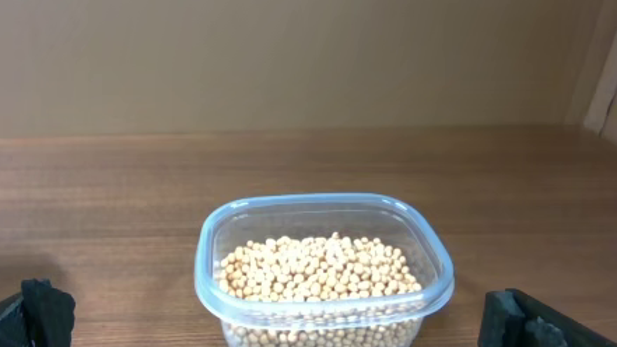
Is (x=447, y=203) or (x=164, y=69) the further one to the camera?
(x=164, y=69)

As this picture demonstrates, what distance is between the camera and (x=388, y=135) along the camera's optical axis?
64.2 centimetres

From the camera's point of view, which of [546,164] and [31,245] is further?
[546,164]

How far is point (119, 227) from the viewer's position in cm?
42.5

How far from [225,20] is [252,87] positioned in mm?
95

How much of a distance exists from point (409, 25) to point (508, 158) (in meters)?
0.213

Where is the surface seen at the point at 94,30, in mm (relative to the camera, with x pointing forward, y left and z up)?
(536, 266, 179)

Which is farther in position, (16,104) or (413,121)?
(413,121)

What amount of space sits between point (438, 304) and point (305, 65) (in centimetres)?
40.5

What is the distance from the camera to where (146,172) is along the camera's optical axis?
1.691 ft

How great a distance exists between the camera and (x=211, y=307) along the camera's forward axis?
0.257 m

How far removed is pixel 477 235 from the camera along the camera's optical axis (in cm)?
44.4

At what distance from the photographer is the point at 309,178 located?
20.65 inches

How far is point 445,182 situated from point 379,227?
0.661 feet

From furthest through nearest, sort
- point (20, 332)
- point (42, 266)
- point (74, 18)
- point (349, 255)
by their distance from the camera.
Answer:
point (74, 18), point (42, 266), point (349, 255), point (20, 332)

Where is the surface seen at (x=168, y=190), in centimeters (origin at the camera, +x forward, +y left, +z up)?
(48.5, 15.2, -1.9)

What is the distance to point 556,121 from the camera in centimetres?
70.6

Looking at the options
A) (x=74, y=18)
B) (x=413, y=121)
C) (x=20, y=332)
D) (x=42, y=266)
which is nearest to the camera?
(x=20, y=332)

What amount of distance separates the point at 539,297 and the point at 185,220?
31.3 cm

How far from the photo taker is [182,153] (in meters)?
0.562

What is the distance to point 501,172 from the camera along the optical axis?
557mm

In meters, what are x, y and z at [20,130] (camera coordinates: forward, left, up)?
(0.580, 0.388, 0.057)

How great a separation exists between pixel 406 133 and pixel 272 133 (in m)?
0.188
